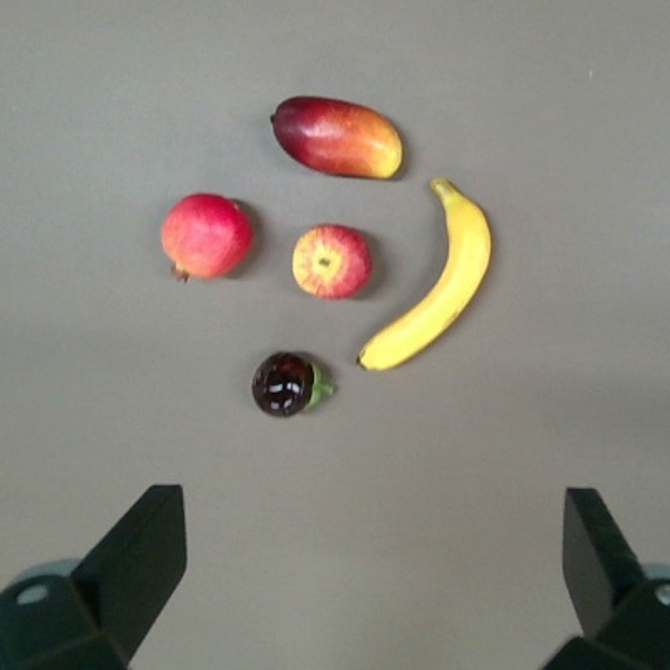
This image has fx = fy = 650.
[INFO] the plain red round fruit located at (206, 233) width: 80mm
